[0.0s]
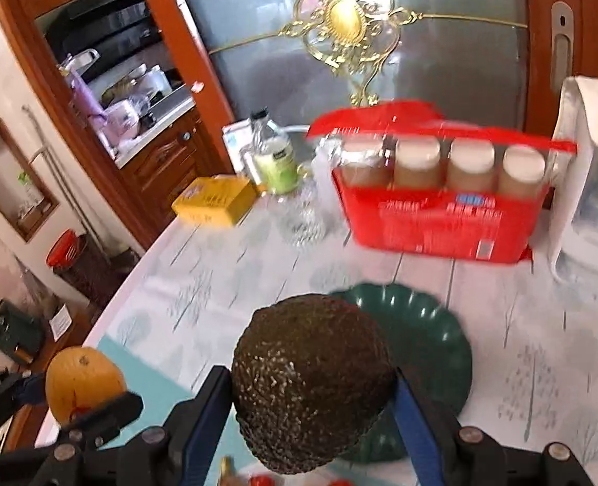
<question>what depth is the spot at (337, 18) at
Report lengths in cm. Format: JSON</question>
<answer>{"result_cm": 44.8}</answer>
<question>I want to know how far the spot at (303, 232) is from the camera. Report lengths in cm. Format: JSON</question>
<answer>{"result_cm": 54.9}</answer>
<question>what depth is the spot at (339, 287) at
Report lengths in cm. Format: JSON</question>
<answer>{"result_cm": 47.9}</answer>
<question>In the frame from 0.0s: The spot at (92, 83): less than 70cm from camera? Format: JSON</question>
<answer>{"result": false}</answer>
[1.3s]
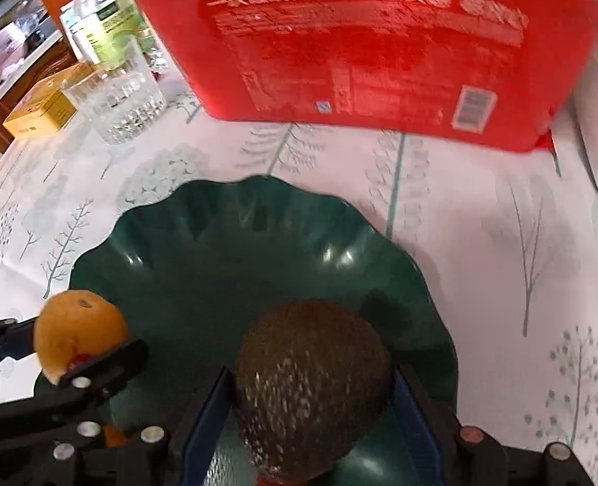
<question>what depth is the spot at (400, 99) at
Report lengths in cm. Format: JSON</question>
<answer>{"result_cm": 18.7}</answer>
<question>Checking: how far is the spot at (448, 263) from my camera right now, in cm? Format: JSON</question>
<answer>{"result_cm": 16.9}</answer>
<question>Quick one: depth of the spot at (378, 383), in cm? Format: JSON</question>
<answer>{"result_cm": 10.1}</answer>
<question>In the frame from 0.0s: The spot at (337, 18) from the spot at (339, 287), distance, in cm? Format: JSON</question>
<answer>{"result_cm": 45.4}</answer>
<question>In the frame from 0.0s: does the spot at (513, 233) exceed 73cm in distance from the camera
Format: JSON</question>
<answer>{"result": false}</answer>
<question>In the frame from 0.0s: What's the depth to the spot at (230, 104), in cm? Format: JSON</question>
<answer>{"result_cm": 67.5}</answer>
